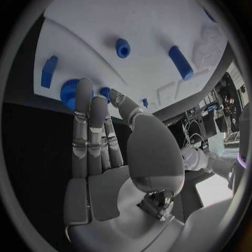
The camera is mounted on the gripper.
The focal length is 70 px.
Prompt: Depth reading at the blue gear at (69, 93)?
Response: 8.8 centimetres.

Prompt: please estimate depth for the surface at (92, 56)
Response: 6.5 centimetres.

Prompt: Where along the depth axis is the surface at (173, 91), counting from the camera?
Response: 16.8 centimetres.

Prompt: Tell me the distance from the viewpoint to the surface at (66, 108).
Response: 13.8 centimetres.

